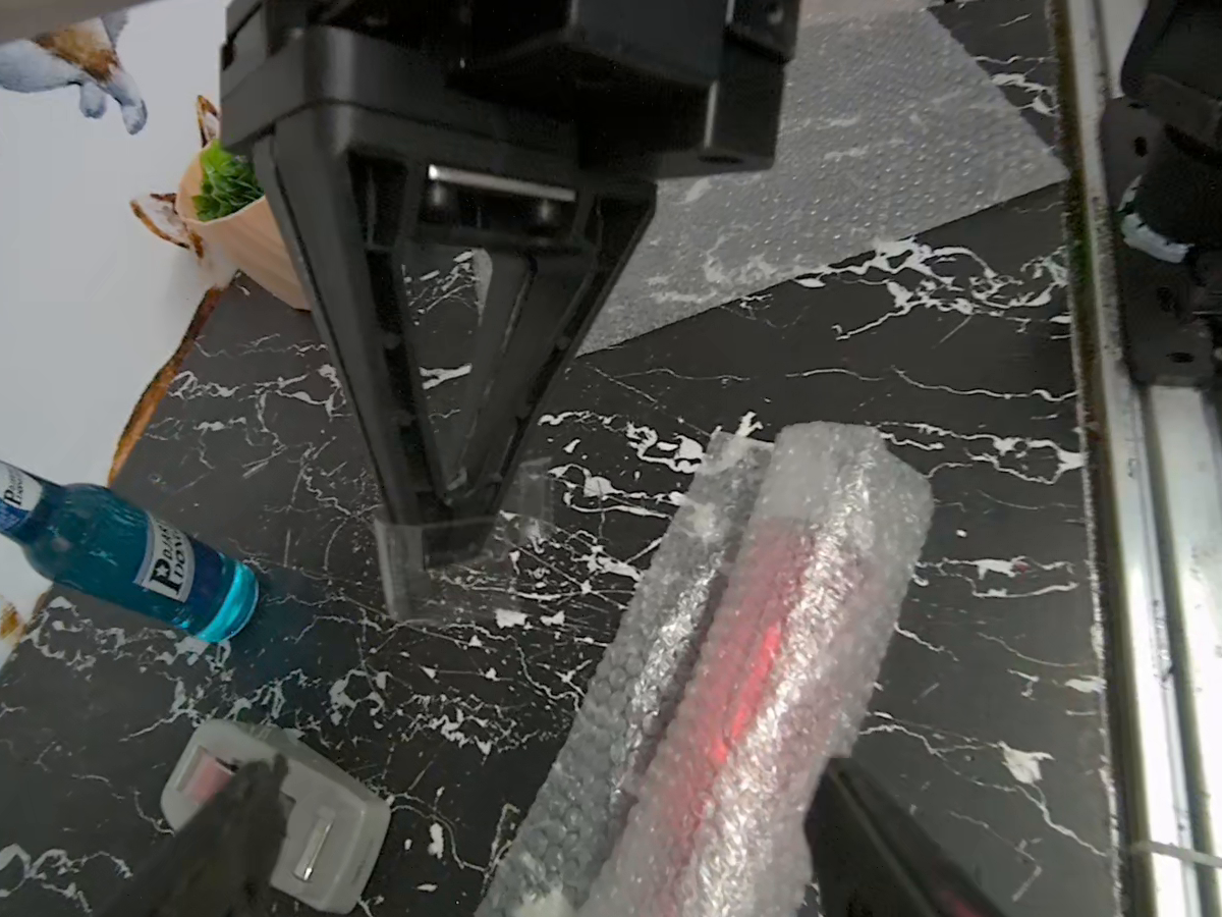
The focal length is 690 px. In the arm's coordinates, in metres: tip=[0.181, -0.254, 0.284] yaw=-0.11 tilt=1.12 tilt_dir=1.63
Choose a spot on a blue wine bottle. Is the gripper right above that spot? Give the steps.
Blue wine bottle: at (95, 542)
Spot straight below the gripper: (737, 885)
Gap right in the image: about -0.314 m
Gap up in the image: about 0.148 m
Image right, in the arm's axes = (cos(yaw), sin(yaw)) = (cos(-0.11), sin(-0.11)) = (0.994, -0.110)
Image up, in the arm's axes = (-sin(yaw), cos(yaw)) = (0.110, 0.994)
Move = gap right * image right + gap up * image up = -0.314 * (0.994, -0.110) + 0.148 * (0.110, 0.994) = (-0.296, 0.182) m
Target = tip + move = (0.181, -0.254) + (-0.296, 0.182) = (-0.115, -0.072) m
Distance to move = sqrt((-0.296)^2 + 0.182^2) = 0.347 m
Lined up (within 0.02 m)? 0.347 >= 0.02, so no
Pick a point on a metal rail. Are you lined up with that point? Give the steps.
Metal rail: at (1181, 552)
Spot straight below the gripper: (737, 885)
Gap right in the image: about 0.213 m
Gap up in the image: about 0.119 m
Image right, in the arm's axes = (cos(yaw), sin(yaw)) = (cos(-0.11), sin(-0.11)) = (0.994, -0.110)
Image up, in the arm's axes = (-sin(yaw), cos(yaw)) = (0.110, 0.994)
Move = gap right * image right + gap up * image up = 0.213 * (0.994, -0.110) + 0.119 * (0.110, 0.994) = (0.225, 0.095) m
Target = tip + move = (0.181, -0.254) + (0.225, 0.095) = (0.406, -0.159) m
Distance to move = sqrt(0.225^2 + 0.095^2) = 0.244 m
Lined up (within 0.02 m)? 0.244 >= 0.02, so no
